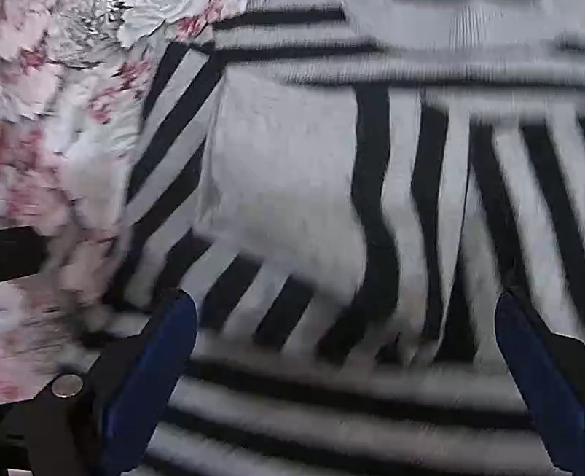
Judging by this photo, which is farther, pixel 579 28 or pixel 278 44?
pixel 278 44

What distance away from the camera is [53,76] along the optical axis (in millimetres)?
367

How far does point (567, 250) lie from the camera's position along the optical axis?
0.176 m

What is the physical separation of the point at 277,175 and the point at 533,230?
14.1 cm

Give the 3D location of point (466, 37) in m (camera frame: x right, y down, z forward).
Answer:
(0.103, -0.119, 0.235)

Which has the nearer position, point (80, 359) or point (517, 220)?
point (517, 220)

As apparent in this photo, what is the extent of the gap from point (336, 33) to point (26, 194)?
284mm

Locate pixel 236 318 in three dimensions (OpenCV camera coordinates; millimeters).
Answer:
(-30, 43, 235)

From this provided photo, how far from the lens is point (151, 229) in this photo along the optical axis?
277 mm

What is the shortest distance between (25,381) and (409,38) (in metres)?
0.345

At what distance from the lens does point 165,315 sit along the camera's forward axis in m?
0.106

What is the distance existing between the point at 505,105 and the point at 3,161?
1.359 ft

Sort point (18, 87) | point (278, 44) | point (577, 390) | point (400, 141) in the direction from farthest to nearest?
point (18, 87) > point (278, 44) > point (400, 141) > point (577, 390)

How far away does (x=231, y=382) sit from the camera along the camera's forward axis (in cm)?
22.4

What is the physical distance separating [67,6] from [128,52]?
0.135 metres

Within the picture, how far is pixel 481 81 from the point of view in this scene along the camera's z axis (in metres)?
0.222

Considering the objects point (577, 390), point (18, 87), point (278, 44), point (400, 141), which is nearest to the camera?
point (577, 390)

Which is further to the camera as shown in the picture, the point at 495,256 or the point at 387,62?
the point at 387,62

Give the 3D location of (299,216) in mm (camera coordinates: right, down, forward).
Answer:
(3, -12, 239)

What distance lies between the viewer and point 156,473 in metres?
0.215

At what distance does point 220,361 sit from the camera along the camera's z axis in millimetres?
231

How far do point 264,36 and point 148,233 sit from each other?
0.520ft

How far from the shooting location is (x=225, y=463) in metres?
0.206
